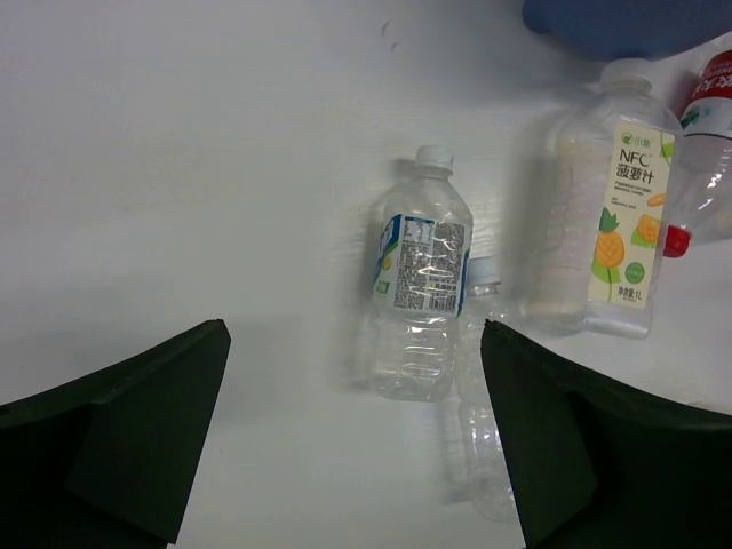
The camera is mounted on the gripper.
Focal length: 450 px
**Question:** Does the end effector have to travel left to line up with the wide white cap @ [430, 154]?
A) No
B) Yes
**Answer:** A

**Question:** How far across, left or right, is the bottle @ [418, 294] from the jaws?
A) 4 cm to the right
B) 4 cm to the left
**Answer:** A

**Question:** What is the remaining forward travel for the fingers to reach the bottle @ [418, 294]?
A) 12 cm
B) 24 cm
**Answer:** A

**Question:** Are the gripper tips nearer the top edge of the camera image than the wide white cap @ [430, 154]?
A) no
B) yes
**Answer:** A

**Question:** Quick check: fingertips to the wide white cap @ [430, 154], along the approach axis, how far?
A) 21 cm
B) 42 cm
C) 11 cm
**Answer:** A

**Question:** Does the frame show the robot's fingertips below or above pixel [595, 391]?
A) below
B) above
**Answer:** B

